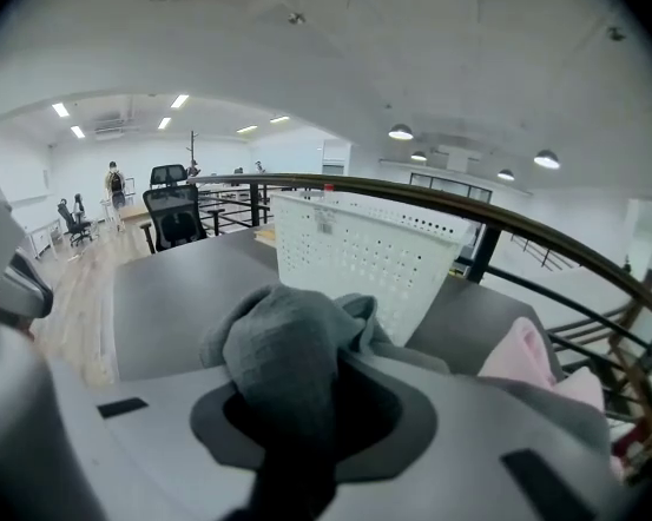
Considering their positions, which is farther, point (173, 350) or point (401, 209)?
point (401, 209)

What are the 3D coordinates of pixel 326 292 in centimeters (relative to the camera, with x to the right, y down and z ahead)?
(0.0, 5.6, 30.6)

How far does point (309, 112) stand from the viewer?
2838mm

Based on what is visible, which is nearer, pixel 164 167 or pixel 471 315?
pixel 471 315

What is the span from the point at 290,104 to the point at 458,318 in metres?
3.67

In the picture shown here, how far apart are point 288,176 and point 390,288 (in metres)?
0.97

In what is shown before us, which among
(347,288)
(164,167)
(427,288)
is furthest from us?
(164,167)

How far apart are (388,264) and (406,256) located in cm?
2.5

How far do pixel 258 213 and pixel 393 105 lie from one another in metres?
4.44

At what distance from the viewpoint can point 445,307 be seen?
40.6cm

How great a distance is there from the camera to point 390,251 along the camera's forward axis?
19.4 cm

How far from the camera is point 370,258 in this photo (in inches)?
8.53

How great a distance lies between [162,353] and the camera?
0.660 feet

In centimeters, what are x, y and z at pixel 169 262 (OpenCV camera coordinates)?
(-50.5, 0.4, 45.9)

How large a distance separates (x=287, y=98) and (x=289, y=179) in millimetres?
2685

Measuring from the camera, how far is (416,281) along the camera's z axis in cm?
18.2

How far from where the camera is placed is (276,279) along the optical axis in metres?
0.44

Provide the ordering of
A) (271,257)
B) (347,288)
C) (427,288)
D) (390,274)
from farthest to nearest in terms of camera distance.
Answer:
1. (271,257)
2. (347,288)
3. (390,274)
4. (427,288)

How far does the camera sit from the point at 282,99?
7.597ft

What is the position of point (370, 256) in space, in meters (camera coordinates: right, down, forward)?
(0.055, -0.005, 0.216)

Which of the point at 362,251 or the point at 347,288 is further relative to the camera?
the point at 347,288

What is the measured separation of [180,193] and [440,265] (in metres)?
2.08

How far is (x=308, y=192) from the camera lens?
41.7 centimetres
